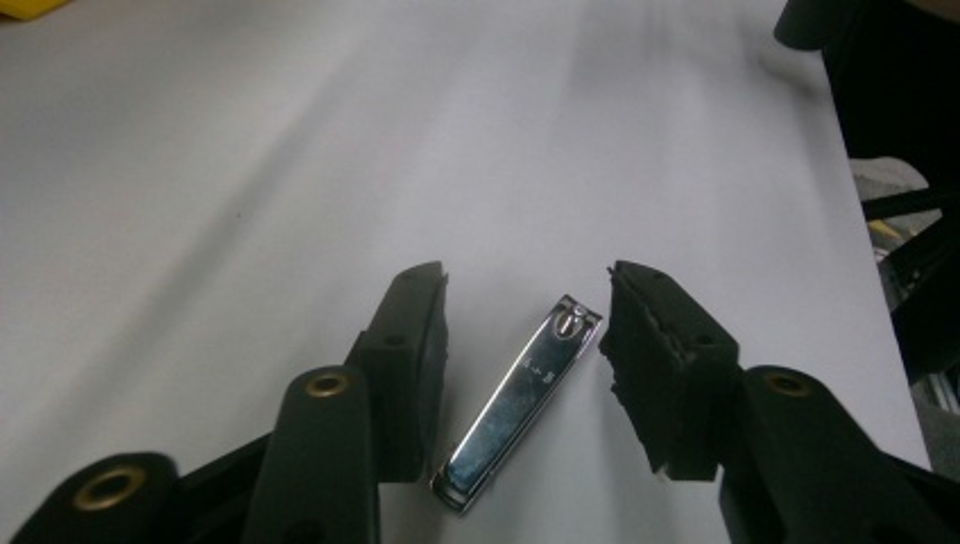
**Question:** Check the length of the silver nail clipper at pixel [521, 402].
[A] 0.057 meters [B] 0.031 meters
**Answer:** A

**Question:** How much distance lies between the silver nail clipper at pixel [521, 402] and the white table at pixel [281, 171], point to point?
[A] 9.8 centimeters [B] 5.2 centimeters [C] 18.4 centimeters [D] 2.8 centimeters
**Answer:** A

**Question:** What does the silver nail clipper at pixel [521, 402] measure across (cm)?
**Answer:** 1.1 centimeters

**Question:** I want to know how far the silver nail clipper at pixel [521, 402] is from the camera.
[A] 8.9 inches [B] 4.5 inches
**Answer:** B

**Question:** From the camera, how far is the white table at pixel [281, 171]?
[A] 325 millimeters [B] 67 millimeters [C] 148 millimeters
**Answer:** C

